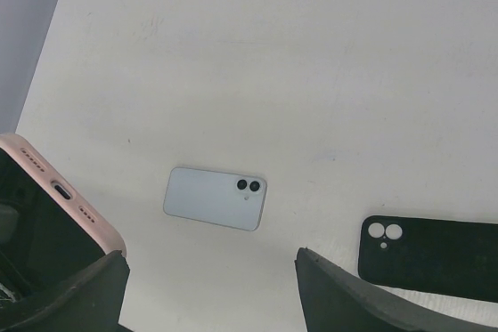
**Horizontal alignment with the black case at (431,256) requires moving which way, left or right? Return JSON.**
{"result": "right"}

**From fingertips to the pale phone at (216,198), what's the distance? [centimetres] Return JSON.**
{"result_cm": 32.3}

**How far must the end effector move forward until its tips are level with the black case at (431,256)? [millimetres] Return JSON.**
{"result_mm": 113}

